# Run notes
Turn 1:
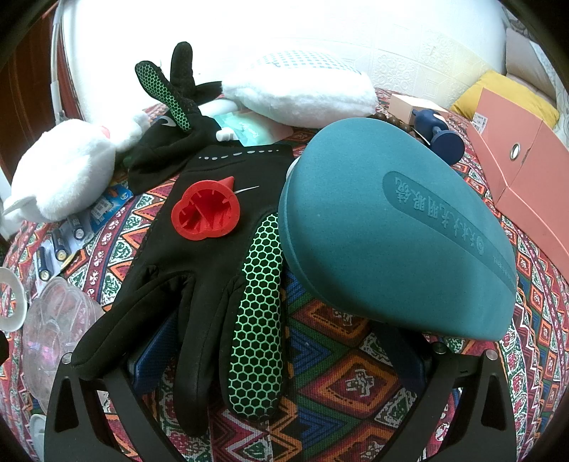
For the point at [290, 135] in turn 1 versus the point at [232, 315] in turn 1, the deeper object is the point at [290, 135] in turn 1.
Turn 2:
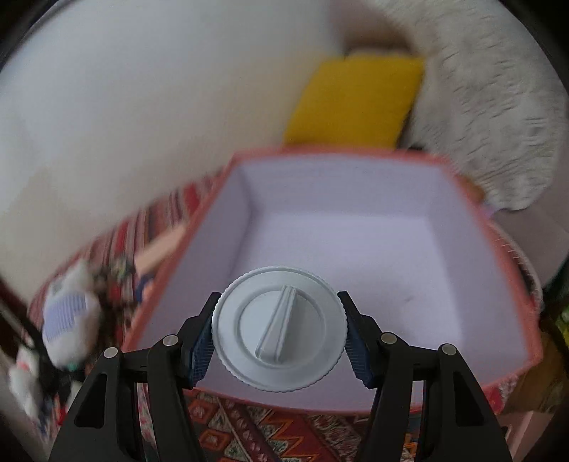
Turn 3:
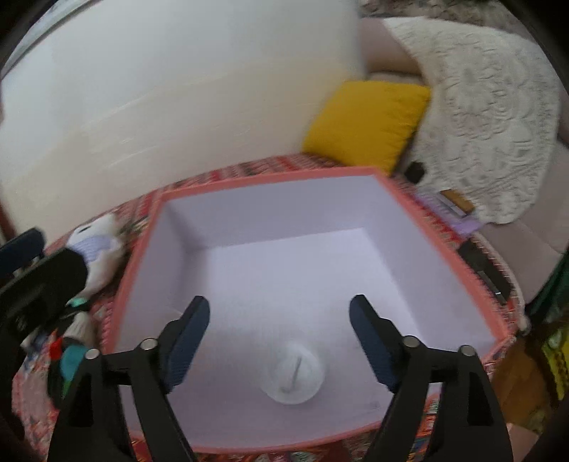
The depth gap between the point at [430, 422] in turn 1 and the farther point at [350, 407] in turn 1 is 5 cm.
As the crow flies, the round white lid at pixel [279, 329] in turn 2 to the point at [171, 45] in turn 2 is 66 cm.
